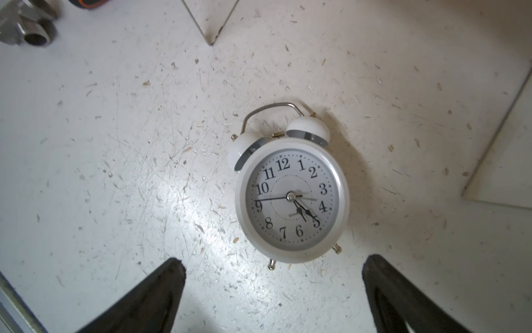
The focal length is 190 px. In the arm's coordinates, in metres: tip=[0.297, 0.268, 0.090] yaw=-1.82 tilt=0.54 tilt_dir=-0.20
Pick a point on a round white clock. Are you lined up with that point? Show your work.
Round white clock: at (292, 191)
Spot straight below the gripper: (273, 243)
Gap right in the image ≈ 0.015 m
Gap up in the image ≈ 0.035 m
Image right, in the arm's axes = (cos(yaw), sin(yaw)) = (cos(-1.82), sin(-1.82)) = (-0.247, -0.969)
Image up, in the arm's axes = (-sin(yaw), cos(yaw)) = (0.969, -0.247)
Move = gap right × image right + gap up × image up = 0.015 × (-0.247, -0.969) + 0.035 × (0.969, -0.247) = (0.030, -0.023) m
Target = tip + move = (0.297, 0.268) + (0.030, -0.023) = (0.327, 0.245) m
Distance to move = √(0.030² + (-0.023)²) = 0.038 m
Lined up (within 0.02 m)? 0.038 ≥ 0.02, so no
